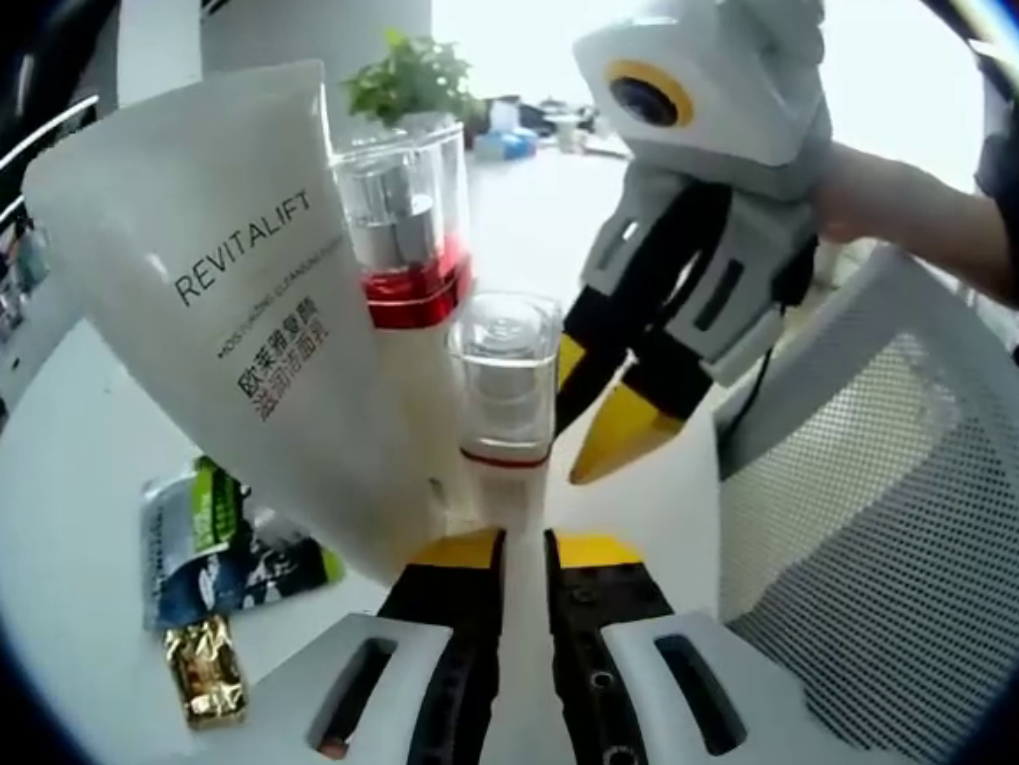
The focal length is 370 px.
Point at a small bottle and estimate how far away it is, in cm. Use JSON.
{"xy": [505, 333], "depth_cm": 9.1}
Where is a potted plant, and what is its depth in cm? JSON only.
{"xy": [419, 76], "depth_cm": 67.6}
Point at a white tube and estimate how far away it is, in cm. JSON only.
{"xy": [220, 252], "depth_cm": 3.8}
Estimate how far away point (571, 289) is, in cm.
32.6
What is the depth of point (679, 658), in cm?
4.7
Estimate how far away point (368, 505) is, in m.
0.082
